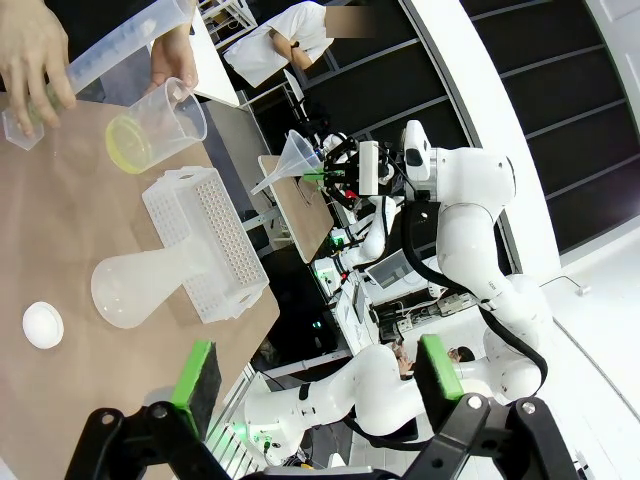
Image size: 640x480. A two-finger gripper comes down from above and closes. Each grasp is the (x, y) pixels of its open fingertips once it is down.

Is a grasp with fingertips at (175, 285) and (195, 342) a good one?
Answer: No

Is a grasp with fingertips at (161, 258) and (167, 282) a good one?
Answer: No

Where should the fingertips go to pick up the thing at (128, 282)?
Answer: [[157, 243], [180, 293]]

